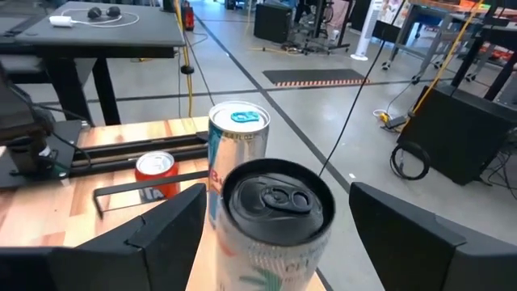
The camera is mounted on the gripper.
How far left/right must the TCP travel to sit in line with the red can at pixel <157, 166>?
The horizontal offset in the image from the tool tip to the red can at pixel <157, 166> is 0.161 meters to the left.

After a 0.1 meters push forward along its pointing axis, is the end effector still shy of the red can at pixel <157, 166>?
Yes.

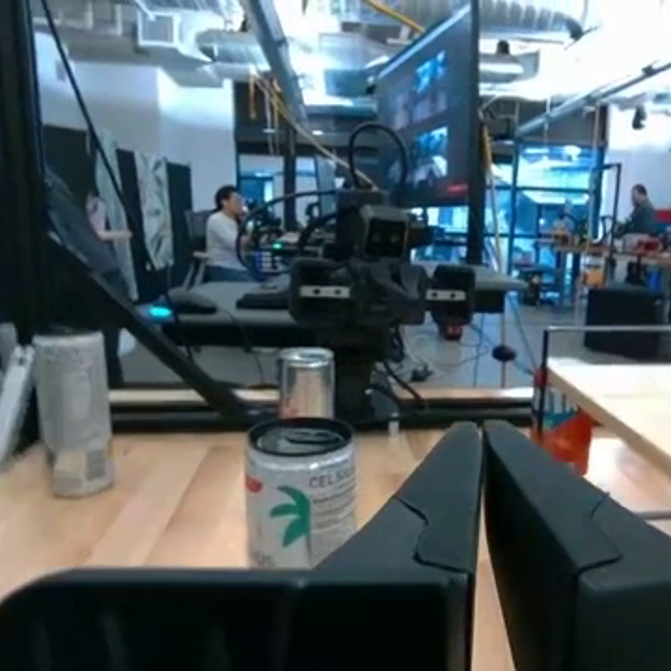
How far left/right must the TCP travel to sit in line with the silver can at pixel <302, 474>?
The horizontal offset in the image from the tool tip to the silver can at pixel <302, 474> is 0.071 meters to the left.

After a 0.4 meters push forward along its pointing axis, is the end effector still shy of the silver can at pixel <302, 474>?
No.

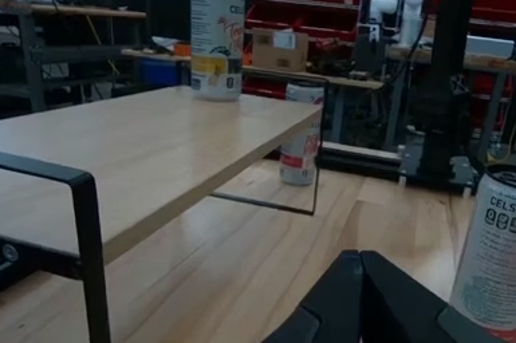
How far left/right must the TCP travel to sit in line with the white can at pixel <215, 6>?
The horizontal offset in the image from the tool tip to the white can at pixel <215, 6> is 0.125 meters to the left.

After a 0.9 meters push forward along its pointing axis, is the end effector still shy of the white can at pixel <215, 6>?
No.

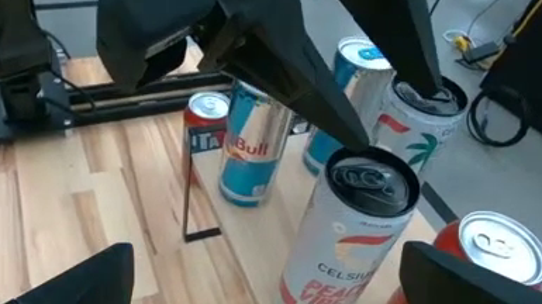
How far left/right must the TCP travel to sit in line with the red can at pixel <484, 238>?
The horizontal offset in the image from the tool tip to the red can at pixel <484, 238> is 0.146 meters to the right.

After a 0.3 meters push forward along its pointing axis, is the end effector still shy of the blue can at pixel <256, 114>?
No.

